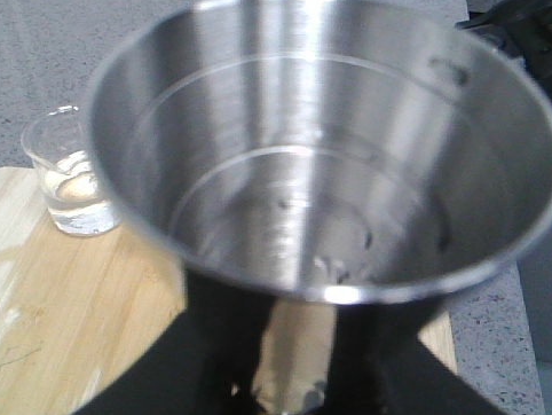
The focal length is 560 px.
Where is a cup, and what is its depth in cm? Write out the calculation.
Position in the image: (52, 140)
Opposite edges: (45, 115), (90, 235)
Size in pixels = sqrt((90 - 45)^2 + (235 - 115)^2) = 128 px
Real size ≈ 7.1 cm
Distance from the camera = focal length * real size / size in pixels = 560 * 7.1 / 128 = 31.1 cm
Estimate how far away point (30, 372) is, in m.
0.26
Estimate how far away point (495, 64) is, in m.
0.09
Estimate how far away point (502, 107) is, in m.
0.09
